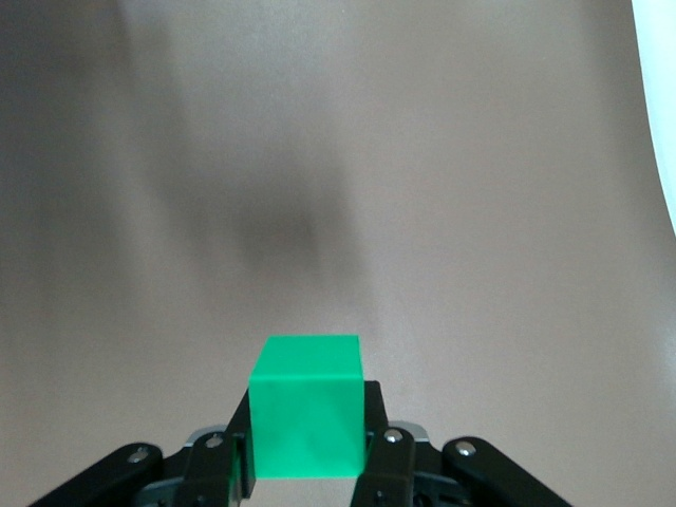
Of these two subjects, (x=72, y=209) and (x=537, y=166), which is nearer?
(x=72, y=209)

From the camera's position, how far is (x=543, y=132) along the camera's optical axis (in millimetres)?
308

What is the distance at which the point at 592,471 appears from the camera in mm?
301

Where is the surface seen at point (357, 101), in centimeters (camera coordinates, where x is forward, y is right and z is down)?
(30.1, 1.3, -11.3)

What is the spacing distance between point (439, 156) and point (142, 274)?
9.12 inches

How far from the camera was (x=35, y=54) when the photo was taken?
0.950ft

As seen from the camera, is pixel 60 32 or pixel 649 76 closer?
pixel 60 32

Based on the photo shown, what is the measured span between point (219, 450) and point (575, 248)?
0.293 metres

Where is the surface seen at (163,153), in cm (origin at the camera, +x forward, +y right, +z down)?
(29.2, -12.7, -7.3)

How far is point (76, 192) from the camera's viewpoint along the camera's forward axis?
287 mm

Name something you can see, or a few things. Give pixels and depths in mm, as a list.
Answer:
- green cube [306, 408]: 124 mm

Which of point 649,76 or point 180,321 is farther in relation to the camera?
point 649,76

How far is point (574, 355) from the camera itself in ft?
0.995

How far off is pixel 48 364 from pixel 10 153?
0.496 feet

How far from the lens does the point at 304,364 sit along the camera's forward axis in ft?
0.431

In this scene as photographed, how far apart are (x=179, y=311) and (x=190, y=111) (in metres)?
0.144

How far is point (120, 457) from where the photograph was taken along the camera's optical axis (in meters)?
0.106

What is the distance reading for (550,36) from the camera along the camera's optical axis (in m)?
0.312
